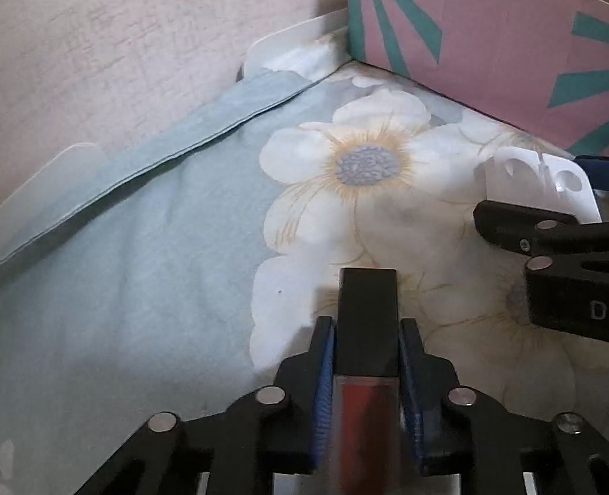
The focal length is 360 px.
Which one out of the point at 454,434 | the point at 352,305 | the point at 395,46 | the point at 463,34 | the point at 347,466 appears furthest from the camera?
the point at 395,46

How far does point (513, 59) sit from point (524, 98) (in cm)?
2.6

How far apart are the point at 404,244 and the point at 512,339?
6.5 cm

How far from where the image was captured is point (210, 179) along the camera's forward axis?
20.7 cm

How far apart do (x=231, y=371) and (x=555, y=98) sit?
0.735ft

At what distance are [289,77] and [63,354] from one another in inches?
9.02

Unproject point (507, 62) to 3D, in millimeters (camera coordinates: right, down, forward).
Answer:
(117, -114, 170)

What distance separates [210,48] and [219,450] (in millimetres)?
227

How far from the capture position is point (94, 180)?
0.180 metres

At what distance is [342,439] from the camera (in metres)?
0.099

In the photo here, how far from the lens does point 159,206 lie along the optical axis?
20.1 cm

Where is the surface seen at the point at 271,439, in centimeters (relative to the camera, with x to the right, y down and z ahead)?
(-0.9, 4.3, 7.3)

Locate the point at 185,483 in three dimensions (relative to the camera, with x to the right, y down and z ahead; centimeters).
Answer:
(-2.9, 5.2, 6.6)

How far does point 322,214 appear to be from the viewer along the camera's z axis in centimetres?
18.1

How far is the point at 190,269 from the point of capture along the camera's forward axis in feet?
0.570

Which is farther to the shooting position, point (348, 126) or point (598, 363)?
point (348, 126)

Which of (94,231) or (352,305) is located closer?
(352,305)

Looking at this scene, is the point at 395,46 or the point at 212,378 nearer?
the point at 212,378

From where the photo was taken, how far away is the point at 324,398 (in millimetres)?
91

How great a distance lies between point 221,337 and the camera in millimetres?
149

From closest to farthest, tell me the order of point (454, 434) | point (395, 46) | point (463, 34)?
point (454, 434)
point (463, 34)
point (395, 46)

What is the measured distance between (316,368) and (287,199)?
0.114 metres

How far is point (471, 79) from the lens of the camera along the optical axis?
196mm
